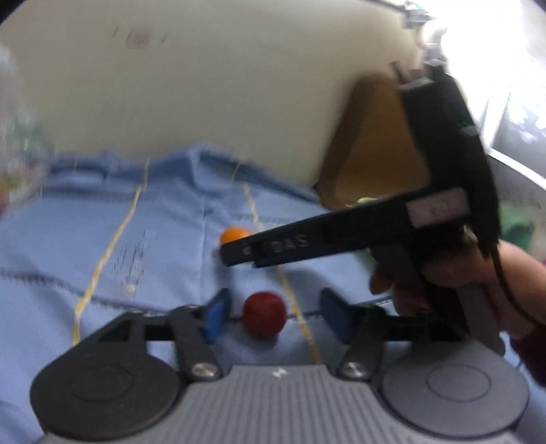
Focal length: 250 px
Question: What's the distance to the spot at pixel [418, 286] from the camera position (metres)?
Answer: 0.12 m

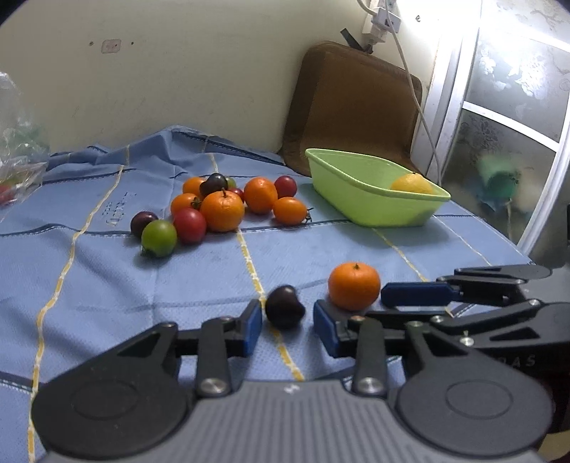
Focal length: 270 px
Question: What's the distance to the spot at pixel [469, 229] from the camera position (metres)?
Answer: 0.37 m

